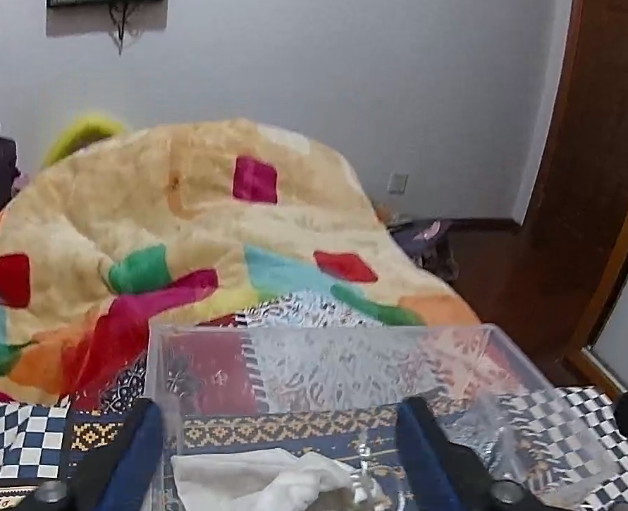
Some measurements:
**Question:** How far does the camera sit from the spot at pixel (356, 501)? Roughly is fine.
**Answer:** 19 centimetres

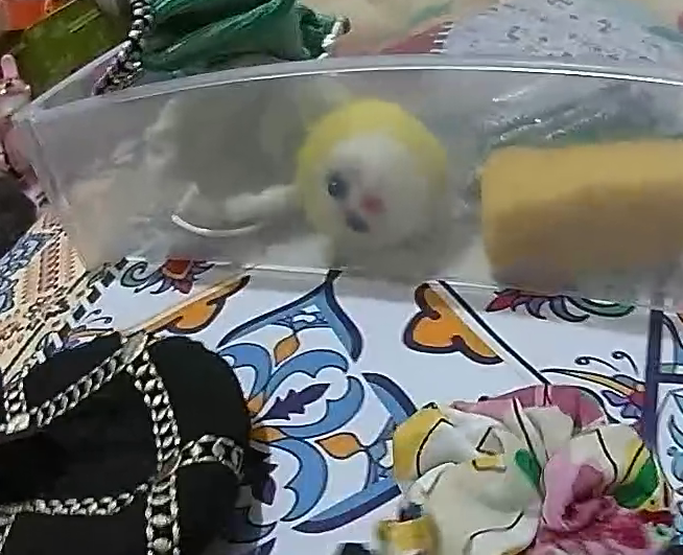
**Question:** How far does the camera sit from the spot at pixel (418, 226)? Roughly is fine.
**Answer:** 19 centimetres

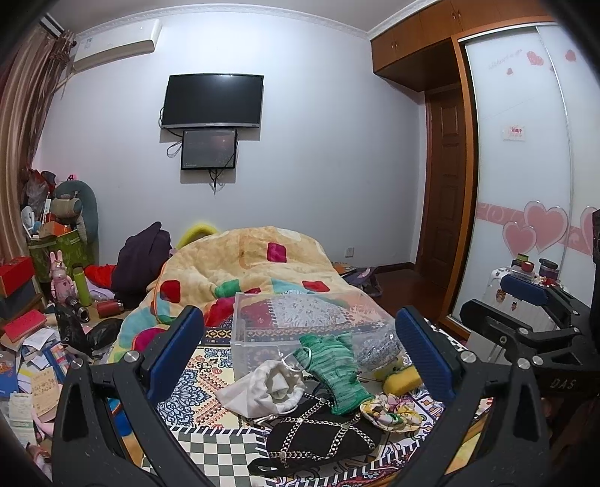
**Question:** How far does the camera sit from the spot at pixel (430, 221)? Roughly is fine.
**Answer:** 214 centimetres

